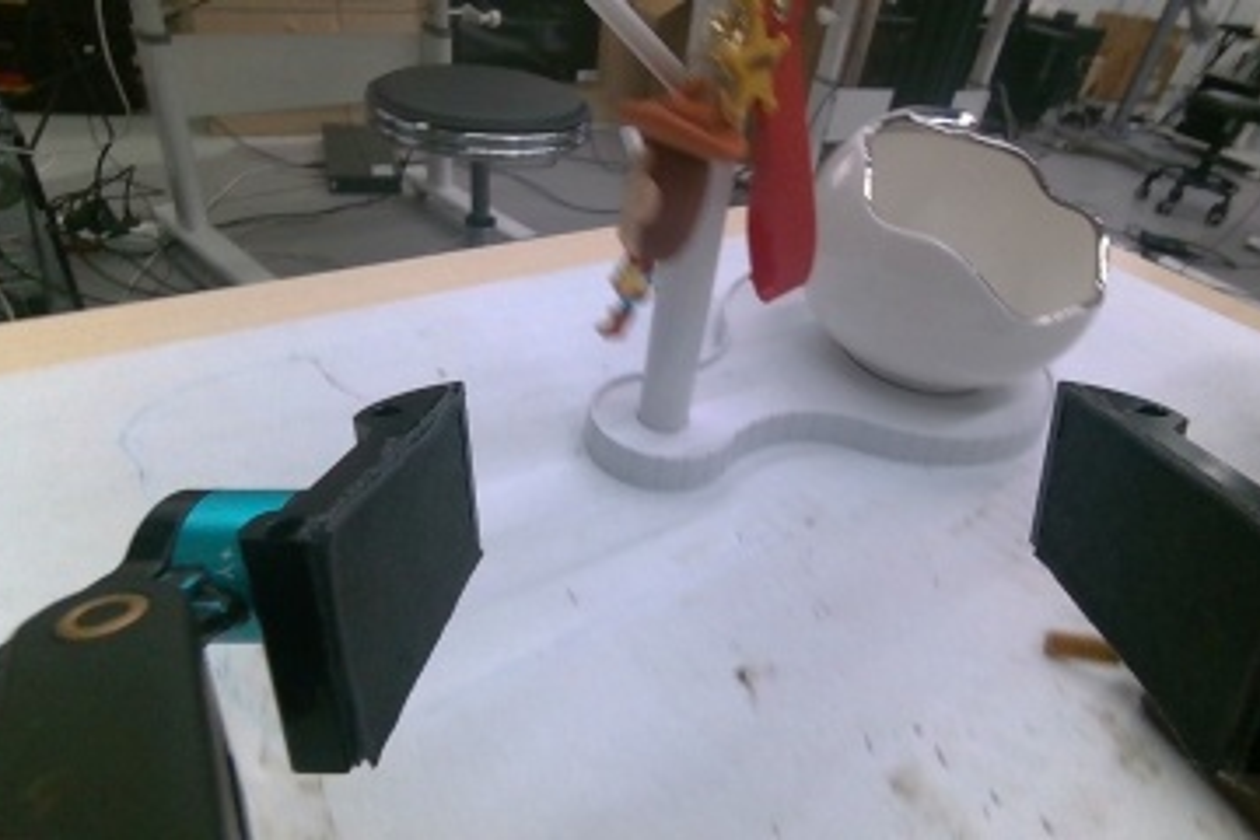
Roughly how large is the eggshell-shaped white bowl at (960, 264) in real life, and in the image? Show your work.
Physical span ~ 12.1 cm
Edge pixels: (837, 153), (1045, 361)
Span in the image = sqrt((1045 - 837)**2 + (361 - 153)**2) = 294 px
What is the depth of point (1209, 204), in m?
3.250
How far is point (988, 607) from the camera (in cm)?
26.3
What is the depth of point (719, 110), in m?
0.206
